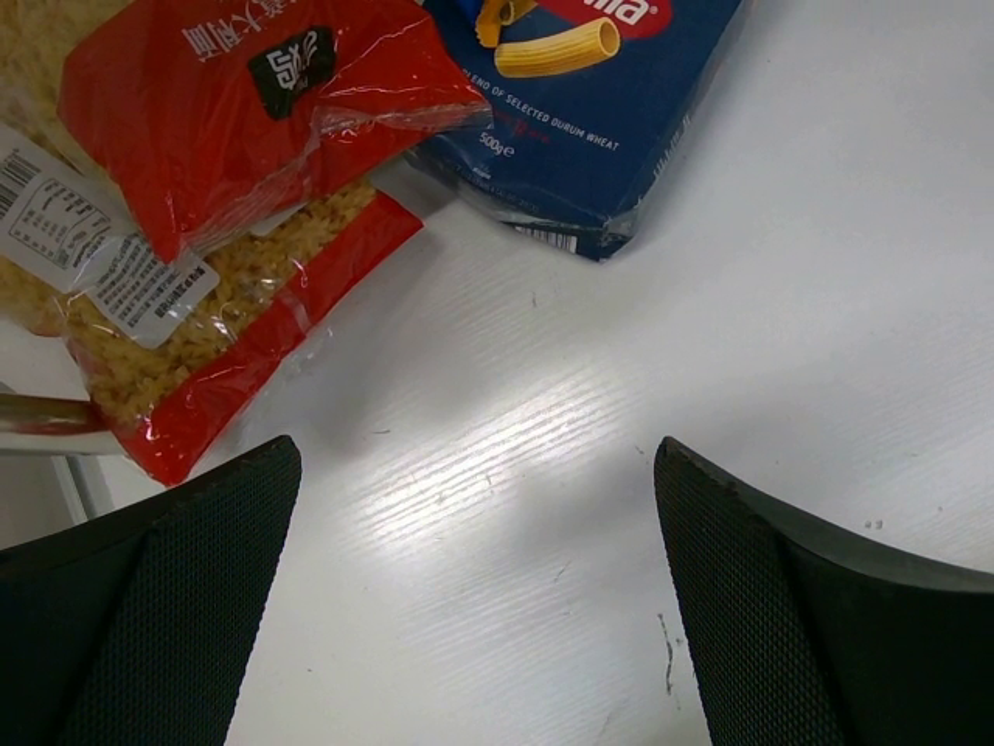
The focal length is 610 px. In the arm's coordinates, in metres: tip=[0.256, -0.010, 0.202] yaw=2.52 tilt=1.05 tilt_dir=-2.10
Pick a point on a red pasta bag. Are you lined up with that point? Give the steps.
Red pasta bag: pixel (229, 112)
Where the gripper would land if lowered vertically: (544, 464)
Offset right in the picture ≈ -0.104 m
Offset up in the picture ≈ 0.127 m
Picture right, in the arm's axes = (cos(yaw), sin(yaw)) = (cos(2.52), sin(2.52)) = (-0.813, 0.582)
Picture up, in the arm's axes = (-sin(yaw), cos(yaw)) = (-0.582, -0.813)
Move = offset right × picture right + offset up × picture up = -0.104 × (-0.813, 0.582) + 0.127 × (-0.582, -0.813) = (0.011, -0.164) m
Target = tip + move = (0.256, -0.010) + (0.011, -0.164) = (0.267, -0.174) m
Length of the move = √(0.011² + (-0.164)²) = 0.164 m
Lined up (within 0.02 m)? 0.164 ≥ 0.02, so no
